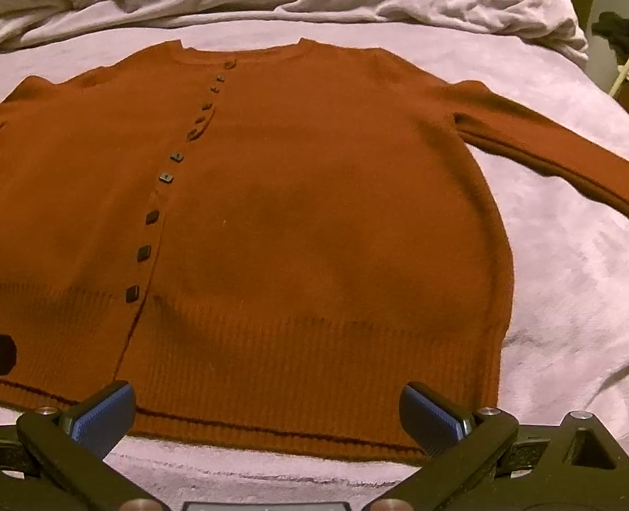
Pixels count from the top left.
1. How far does the spot at column 512, row 3 lie from the point of view of this shot?
I'd say 689 millimetres.
2. How far apart, point to point, are the spot at column 496, row 221 and the spot at column 512, row 3?
Somewhere around 710 millimetres.
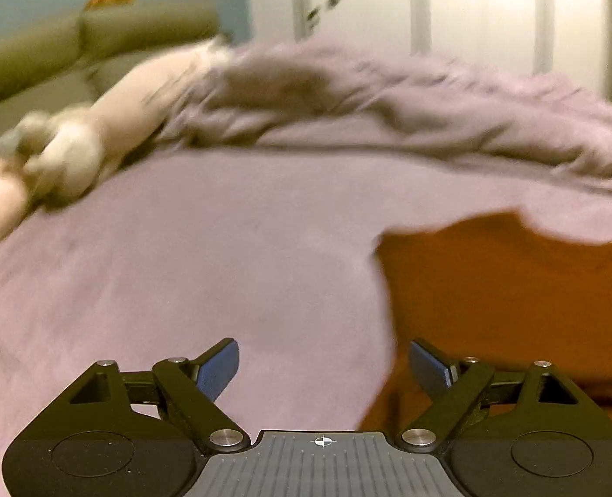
3. How far does the spot at column 128, row 58 lie from the point of view of this shot?
I'd say 1064 millimetres.
4. How far apart, point to point, are the spot at column 154, row 12 and the spot at column 465, row 305?
Somewhere around 1618 millimetres.
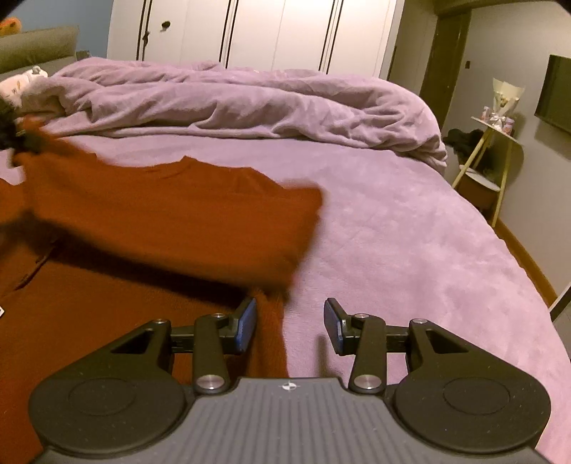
5. How far does the spot at column 434, row 79 lie from the point of view of this shot?
I'd say 2742 millimetres.
6. How far apart, point to point, are the spot at column 360, row 44 and the spot at column 266, row 144?
Somewhere around 1863 millimetres.
